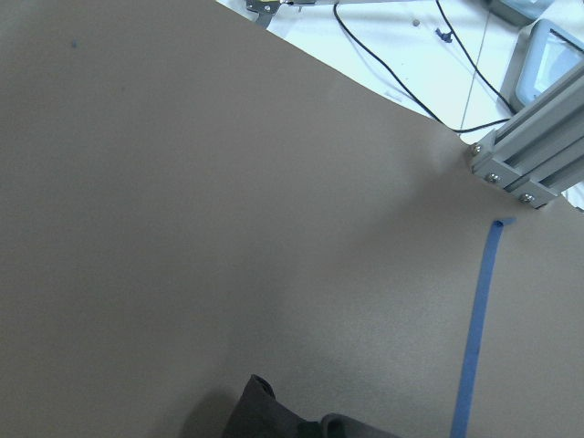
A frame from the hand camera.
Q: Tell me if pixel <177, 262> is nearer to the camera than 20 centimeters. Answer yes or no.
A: no
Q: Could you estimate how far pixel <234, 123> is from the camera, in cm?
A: approximately 29.2 centimeters
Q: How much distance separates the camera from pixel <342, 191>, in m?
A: approximately 0.296 meters
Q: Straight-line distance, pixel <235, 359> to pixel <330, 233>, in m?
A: approximately 0.101 meters
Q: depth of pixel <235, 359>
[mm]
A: approximately 226 millimeters
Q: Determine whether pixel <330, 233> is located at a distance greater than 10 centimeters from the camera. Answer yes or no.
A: yes
